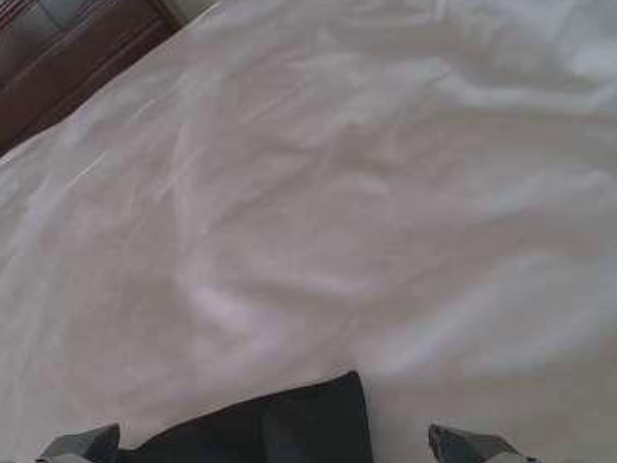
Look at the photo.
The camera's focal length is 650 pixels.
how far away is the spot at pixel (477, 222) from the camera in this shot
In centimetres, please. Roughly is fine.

36 centimeters

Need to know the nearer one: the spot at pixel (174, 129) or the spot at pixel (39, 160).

the spot at pixel (174, 129)

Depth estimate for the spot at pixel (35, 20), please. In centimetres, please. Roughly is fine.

260 centimeters

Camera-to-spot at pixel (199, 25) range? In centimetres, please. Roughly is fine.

127 centimeters

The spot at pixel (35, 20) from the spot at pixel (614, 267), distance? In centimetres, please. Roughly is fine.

275 centimeters

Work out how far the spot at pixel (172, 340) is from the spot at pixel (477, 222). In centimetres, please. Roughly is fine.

22 centimeters

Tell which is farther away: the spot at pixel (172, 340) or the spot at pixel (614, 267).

the spot at pixel (172, 340)

